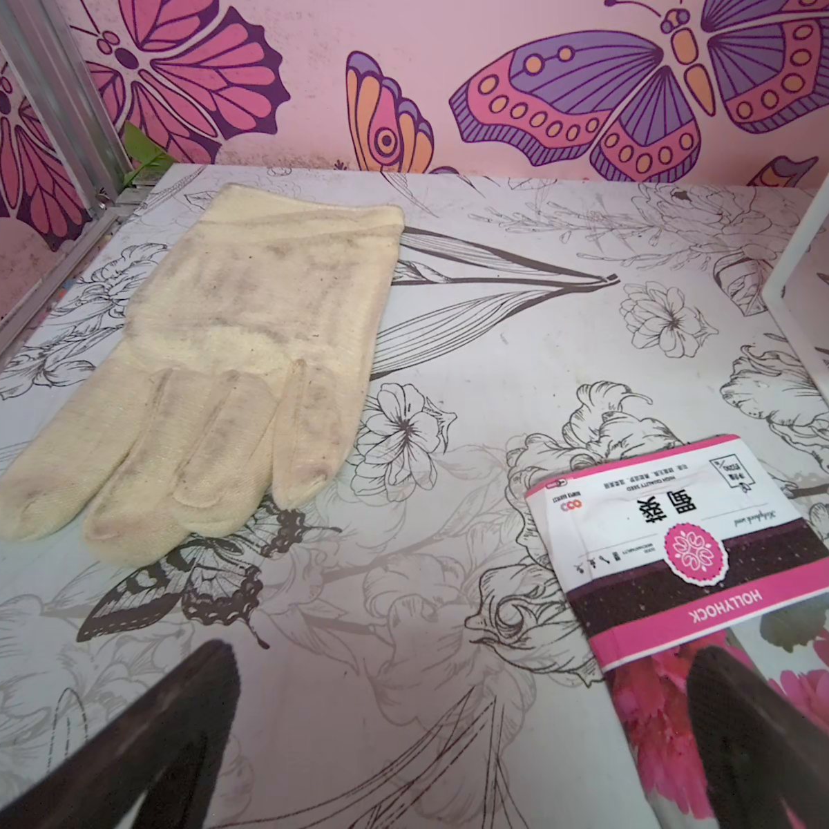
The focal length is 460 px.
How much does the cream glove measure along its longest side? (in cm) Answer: 24.5 cm
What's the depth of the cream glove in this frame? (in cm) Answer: 21.2 cm
